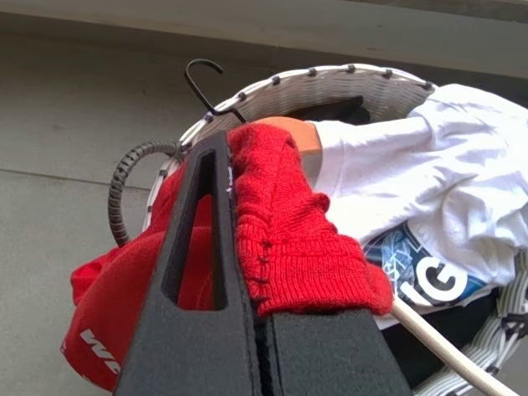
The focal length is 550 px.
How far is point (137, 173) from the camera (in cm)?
89.3
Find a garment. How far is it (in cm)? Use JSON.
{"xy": [431, 178], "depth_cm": 52.0}
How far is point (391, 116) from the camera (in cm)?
61.0
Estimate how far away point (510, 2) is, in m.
0.667
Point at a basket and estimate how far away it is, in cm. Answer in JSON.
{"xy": [390, 88], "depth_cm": 57.5}
